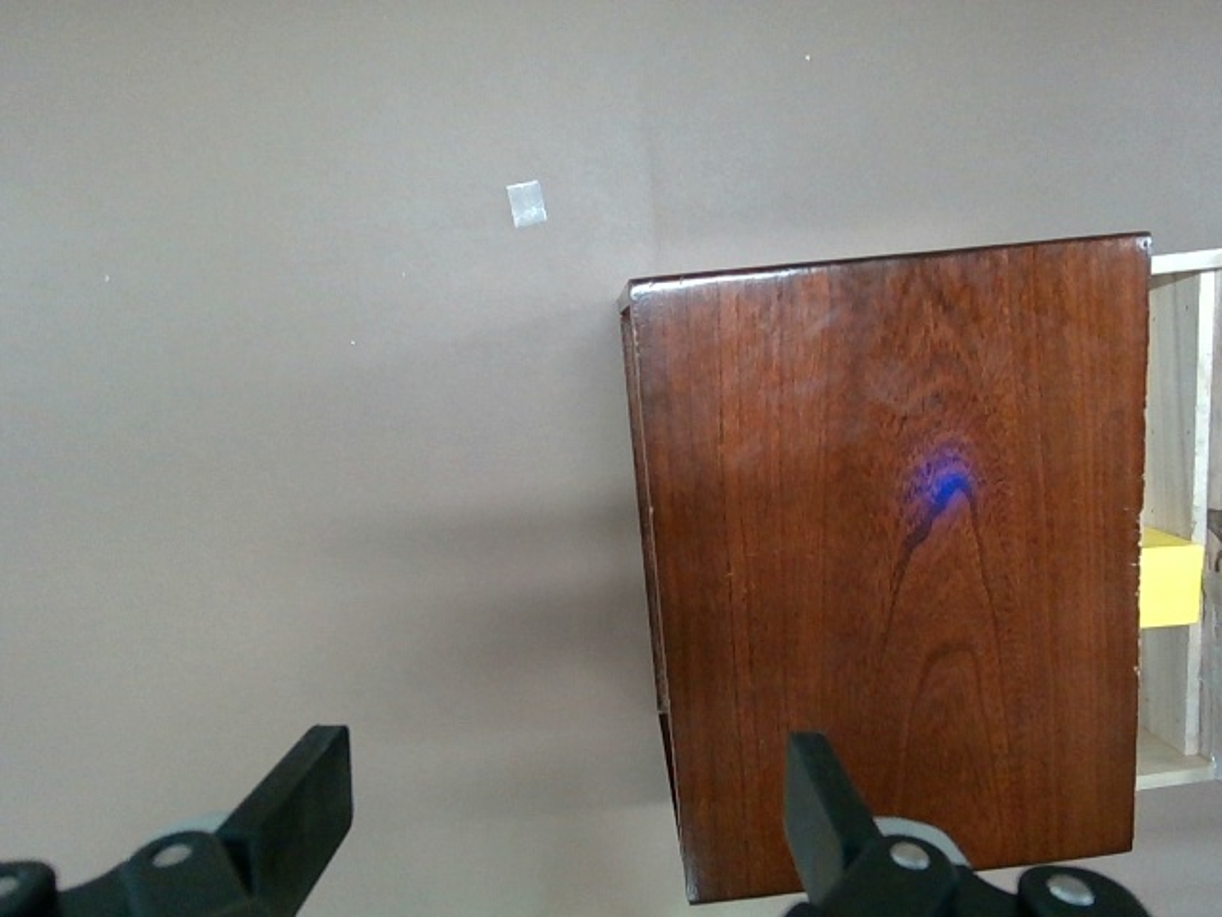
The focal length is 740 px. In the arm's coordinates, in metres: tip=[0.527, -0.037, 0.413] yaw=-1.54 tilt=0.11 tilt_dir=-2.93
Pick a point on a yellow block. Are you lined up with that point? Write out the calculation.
Yellow block: at (1173, 562)
Where the gripper would land: (592, 441)
Offset right in the picture: about 0.338 m
Offset up in the picture: about -0.050 m
Picture right, in the arm's axes = (cos(yaw), sin(yaw)) = (cos(-1.54), sin(-1.54)) = (0.031, -1.000)
Picture up, in the arm's axes = (-sin(yaw), cos(yaw)) = (1.000, 0.031)
Move = offset right * picture right + offset up * picture up = 0.338 * (0.031, -1.000) + (-0.050) * (1.000, 0.031) = (-0.040, -0.340) m
New position = tip + move = (0.527, -0.037) + (-0.040, -0.340) = (0.487, -0.377) m
Distance to move = sqrt((-0.040)^2 + (-0.340)^2) = 0.342 m
Lined up (within 0.02 m)? 0.342 >= 0.02, so no
